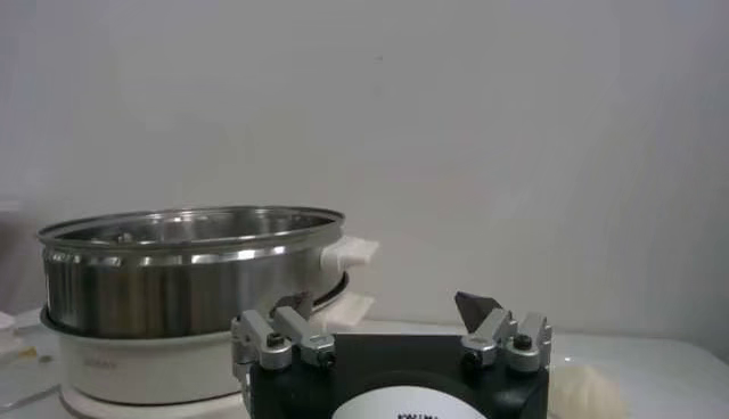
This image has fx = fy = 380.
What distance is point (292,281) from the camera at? ~31.8 centimetres
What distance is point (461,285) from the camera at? ~66.5 centimetres
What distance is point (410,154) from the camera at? ~65.5 centimetres
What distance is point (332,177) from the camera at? ~68.5 centimetres
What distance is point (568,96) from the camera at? ~60.0 centimetres
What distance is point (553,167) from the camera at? ~61.5 centimetres
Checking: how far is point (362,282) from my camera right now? ~69.8 centimetres
